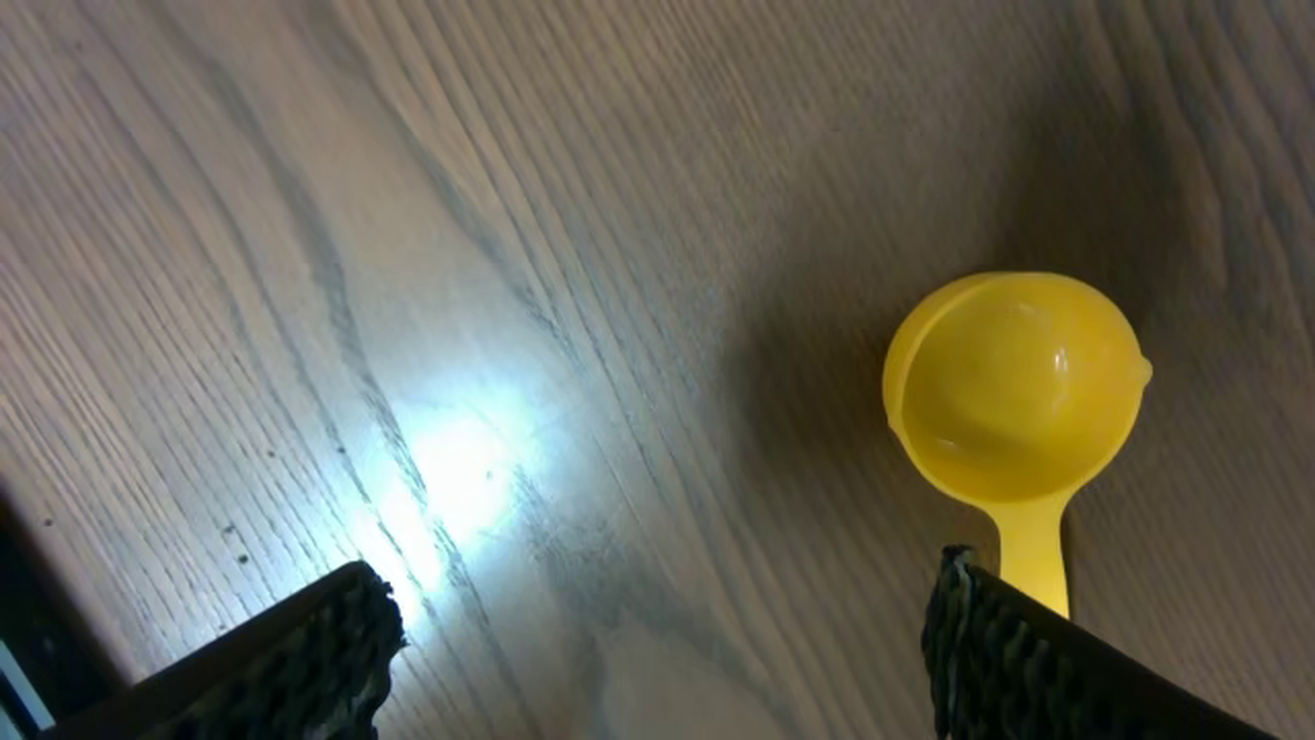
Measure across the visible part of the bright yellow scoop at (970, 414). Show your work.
Physical size ≈ 6.4 cm
Endpoints: (884, 384), (1107, 461)
Size in the image = √((1107 - 884)² + (461 - 384)²) = 236 px
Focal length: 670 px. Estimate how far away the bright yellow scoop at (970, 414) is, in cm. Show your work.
Distance from the camera = focal length × physical size / size in the image = 670 × 6.4 / 236 = 18.2 cm
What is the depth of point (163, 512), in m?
0.229
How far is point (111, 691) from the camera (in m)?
0.235
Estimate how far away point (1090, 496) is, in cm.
20.7
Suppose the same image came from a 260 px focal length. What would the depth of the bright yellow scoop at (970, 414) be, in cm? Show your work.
Distance from the camera = focal length × physical size / size in the image = 260 × 6.4 / 236 = 7.1 cm
